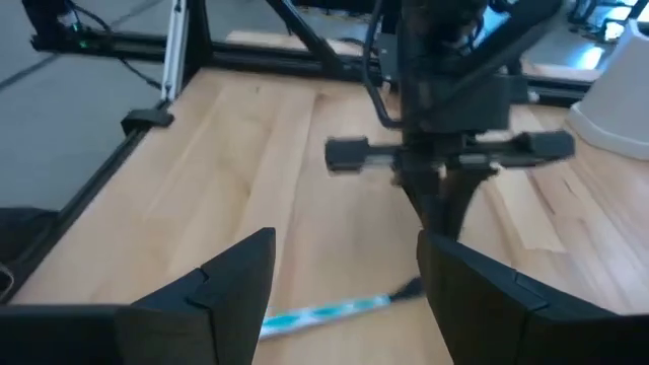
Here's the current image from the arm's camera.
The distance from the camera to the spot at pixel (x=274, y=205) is 34 cm.
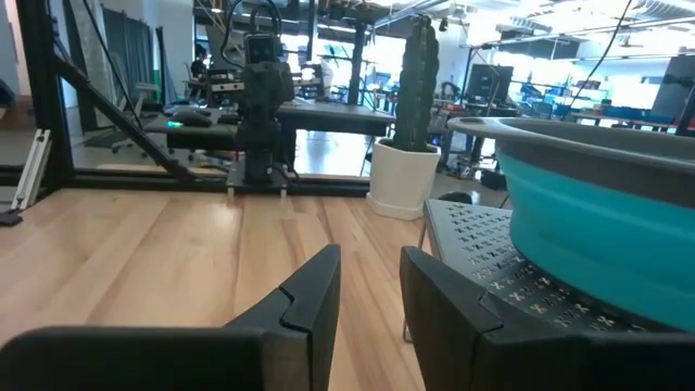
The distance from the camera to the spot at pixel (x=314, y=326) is 6 cm.
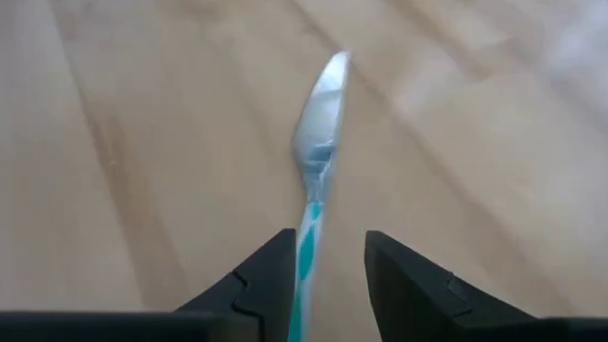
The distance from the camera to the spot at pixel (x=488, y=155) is 18 cm.
